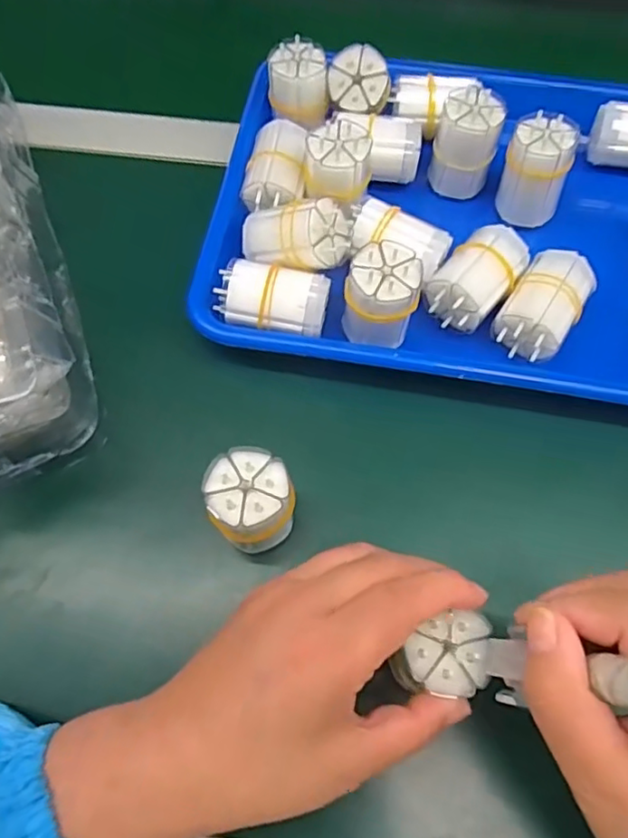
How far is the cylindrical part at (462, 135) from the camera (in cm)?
39.0
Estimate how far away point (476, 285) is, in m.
0.341
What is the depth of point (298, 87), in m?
0.380
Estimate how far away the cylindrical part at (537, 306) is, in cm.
35.6
